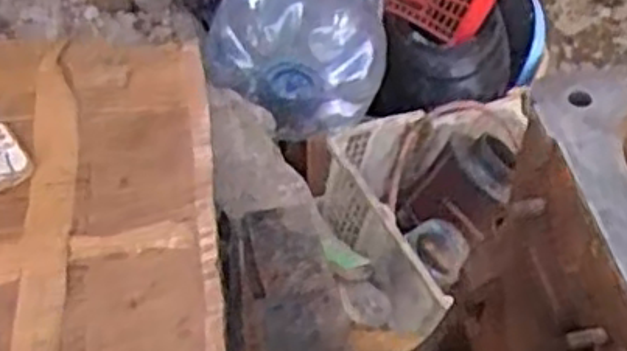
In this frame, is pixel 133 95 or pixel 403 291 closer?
pixel 133 95

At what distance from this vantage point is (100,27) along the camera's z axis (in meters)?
1.196

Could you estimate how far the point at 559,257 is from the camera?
0.367 m

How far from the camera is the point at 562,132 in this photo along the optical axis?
35.8 centimetres

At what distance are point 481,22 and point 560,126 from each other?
3.540 ft

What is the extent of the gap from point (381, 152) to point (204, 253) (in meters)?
0.620

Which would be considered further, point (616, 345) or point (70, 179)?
point (70, 179)

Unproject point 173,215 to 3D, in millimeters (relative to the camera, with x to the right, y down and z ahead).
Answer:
(-127, 36, 835)

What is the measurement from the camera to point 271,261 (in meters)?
0.941

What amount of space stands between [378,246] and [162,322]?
55.4cm

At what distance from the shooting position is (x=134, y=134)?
92.1cm

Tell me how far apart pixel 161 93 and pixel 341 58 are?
0.914 ft

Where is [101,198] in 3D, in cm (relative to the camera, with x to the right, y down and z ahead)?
(-20.0, 2.1, 87.1)

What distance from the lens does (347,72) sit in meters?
1.164

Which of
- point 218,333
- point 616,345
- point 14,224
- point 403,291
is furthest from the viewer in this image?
point 403,291

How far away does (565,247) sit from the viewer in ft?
1.174

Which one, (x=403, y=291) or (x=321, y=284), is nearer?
(x=321, y=284)

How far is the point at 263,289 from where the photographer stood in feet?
2.864

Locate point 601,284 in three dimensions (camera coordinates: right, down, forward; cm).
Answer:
(10.5, 4.0, 32.9)

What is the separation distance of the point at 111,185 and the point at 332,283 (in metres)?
0.234

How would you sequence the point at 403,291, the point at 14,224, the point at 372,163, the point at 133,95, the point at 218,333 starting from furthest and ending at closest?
the point at 372,163 → the point at 403,291 → the point at 133,95 → the point at 14,224 → the point at 218,333

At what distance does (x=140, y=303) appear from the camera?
0.771 meters

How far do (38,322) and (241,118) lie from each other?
0.386m
